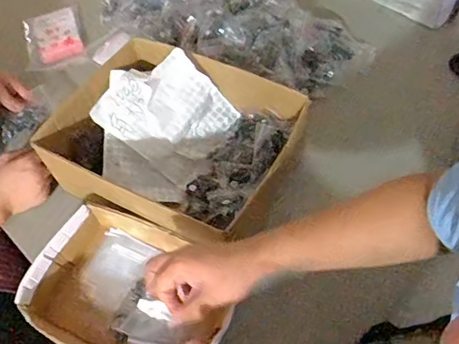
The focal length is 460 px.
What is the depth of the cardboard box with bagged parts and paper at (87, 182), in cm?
68.2
